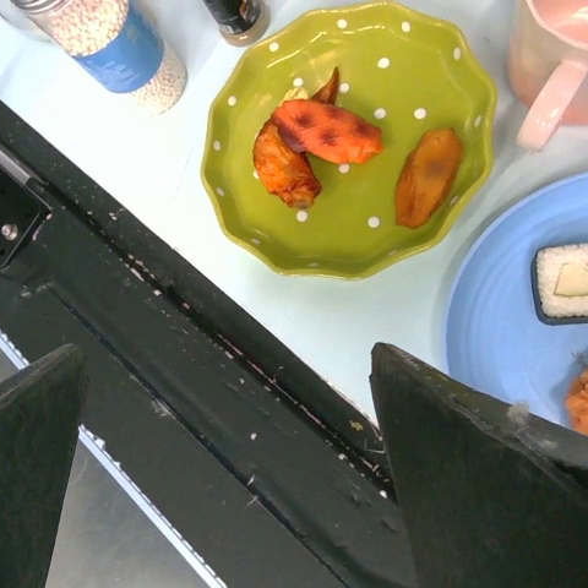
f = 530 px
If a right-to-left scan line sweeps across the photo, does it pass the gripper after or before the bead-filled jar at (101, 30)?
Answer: before
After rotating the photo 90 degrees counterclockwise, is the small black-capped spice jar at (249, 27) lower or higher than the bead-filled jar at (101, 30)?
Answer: higher
